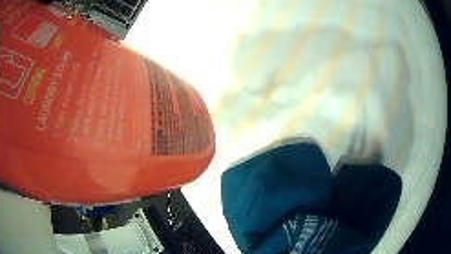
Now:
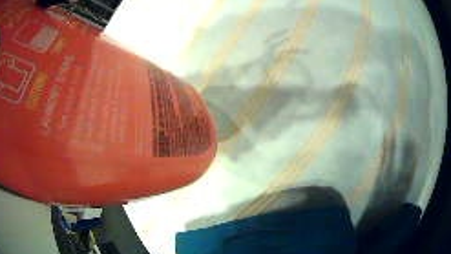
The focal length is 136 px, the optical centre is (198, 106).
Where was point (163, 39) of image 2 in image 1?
[206, 48]
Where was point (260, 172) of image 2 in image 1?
[273, 131]
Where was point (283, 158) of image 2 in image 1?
[286, 123]
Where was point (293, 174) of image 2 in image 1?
[291, 132]
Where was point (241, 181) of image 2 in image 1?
[263, 137]
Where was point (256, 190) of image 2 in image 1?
[271, 142]
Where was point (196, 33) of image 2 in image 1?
[233, 47]
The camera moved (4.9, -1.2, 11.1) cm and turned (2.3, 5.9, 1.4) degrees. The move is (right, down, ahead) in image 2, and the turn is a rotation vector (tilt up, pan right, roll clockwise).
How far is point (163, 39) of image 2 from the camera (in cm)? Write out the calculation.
Same point in image 1: (206, 48)
Lens distortion: too large to triangulate
Estimated depth ≈ 24.6 cm
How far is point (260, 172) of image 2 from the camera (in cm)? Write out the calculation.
Same point in image 1: (273, 131)
Lens distortion: too large to triangulate
Estimated depth ≈ 11.1 cm
